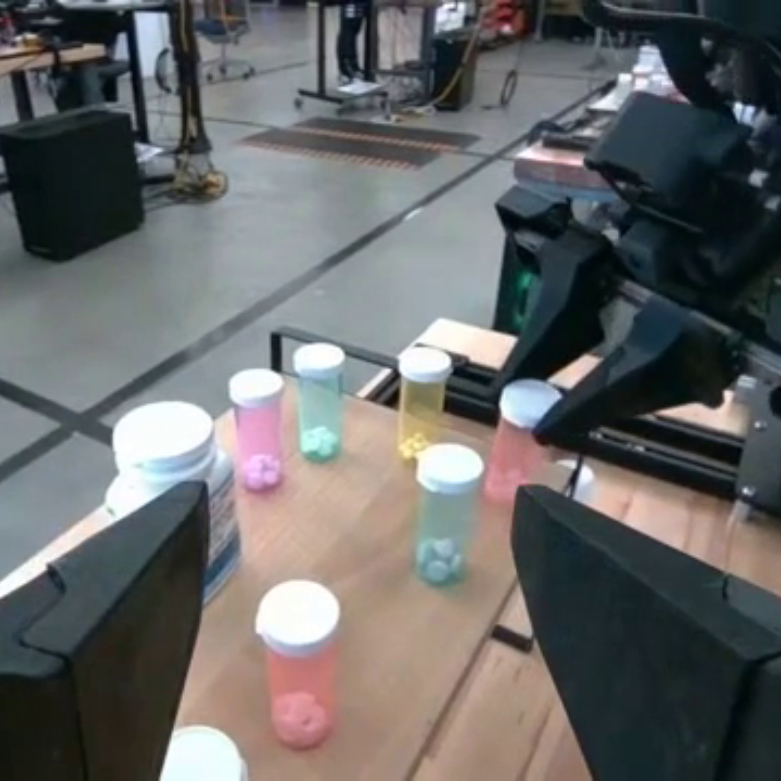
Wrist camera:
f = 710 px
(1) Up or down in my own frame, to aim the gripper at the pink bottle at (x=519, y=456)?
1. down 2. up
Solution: 1
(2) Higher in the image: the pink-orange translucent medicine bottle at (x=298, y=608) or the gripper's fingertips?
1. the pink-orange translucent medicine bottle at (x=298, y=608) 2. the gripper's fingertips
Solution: 2
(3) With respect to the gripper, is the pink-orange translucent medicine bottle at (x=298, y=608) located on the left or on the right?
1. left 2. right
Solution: 1
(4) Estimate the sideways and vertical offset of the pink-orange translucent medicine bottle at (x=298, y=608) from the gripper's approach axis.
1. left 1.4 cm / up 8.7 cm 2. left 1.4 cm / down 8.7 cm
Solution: 2
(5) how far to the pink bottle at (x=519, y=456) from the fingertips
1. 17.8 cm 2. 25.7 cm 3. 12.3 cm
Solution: 2
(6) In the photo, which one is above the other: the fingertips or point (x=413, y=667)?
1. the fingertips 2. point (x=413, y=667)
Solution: 1
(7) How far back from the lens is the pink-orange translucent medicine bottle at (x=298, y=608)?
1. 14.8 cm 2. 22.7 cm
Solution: 2
